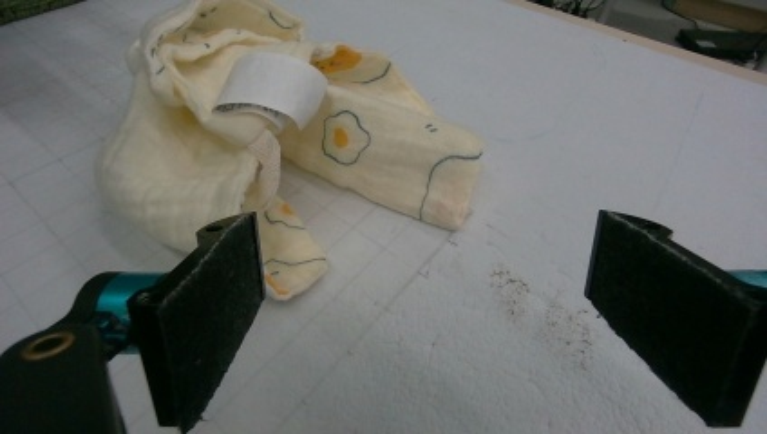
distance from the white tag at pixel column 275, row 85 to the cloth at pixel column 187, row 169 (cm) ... 5.4
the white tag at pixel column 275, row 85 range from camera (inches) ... 6.2
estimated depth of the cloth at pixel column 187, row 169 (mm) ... 169
